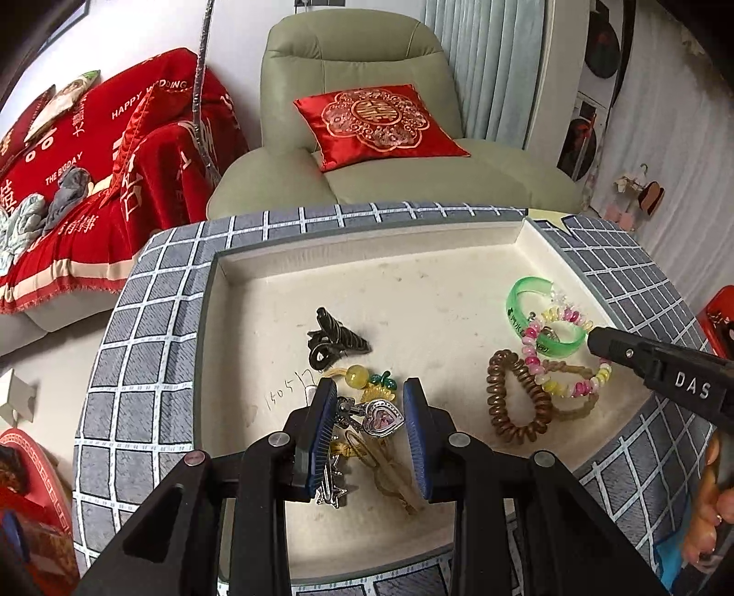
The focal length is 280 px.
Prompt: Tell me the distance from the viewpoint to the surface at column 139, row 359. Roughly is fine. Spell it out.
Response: Sixteen centimetres.

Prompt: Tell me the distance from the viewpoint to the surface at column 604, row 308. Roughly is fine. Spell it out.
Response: Seventeen centimetres.

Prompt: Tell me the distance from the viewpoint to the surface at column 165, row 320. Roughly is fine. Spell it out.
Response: Eighteen centimetres.

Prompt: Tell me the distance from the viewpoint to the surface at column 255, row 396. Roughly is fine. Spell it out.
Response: Fifteen centimetres.

